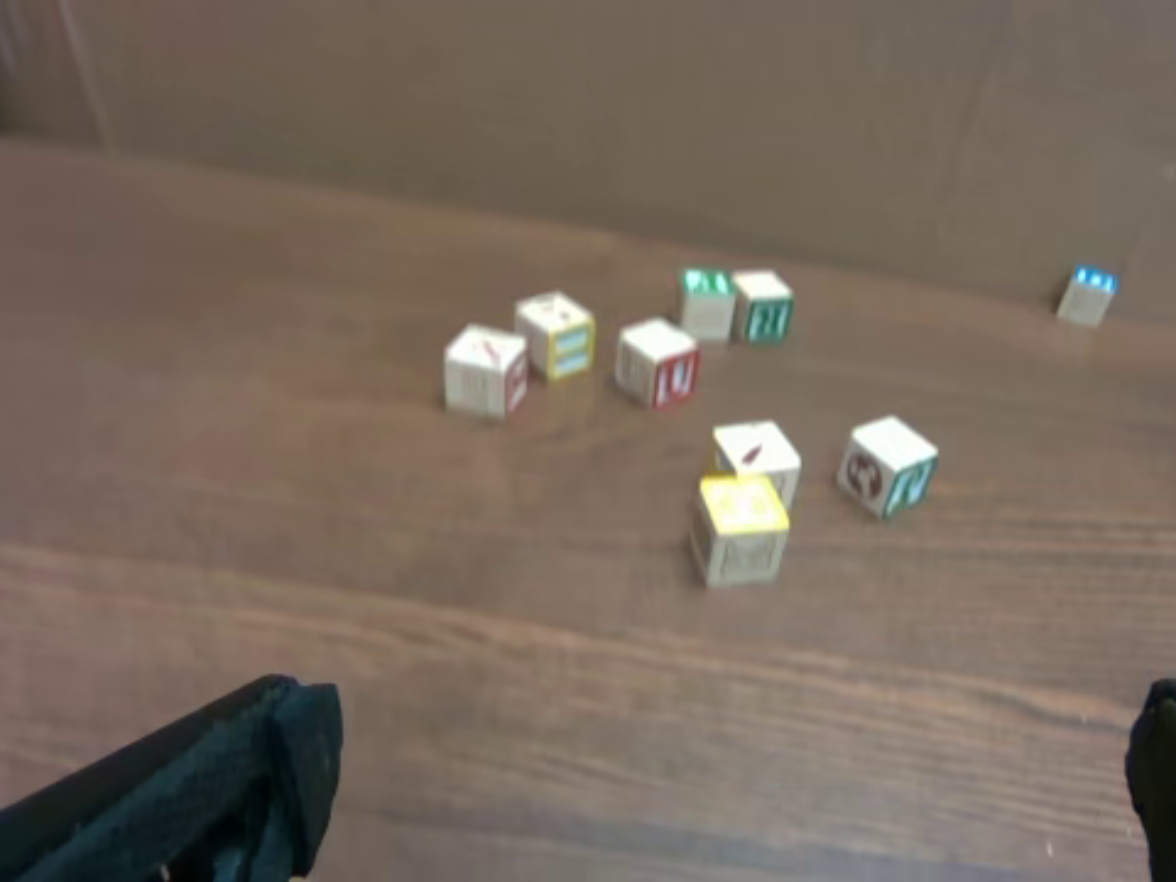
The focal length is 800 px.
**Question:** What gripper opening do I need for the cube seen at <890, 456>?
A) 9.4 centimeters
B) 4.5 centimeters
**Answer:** B

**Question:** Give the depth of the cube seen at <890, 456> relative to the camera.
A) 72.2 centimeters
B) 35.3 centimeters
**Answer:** B

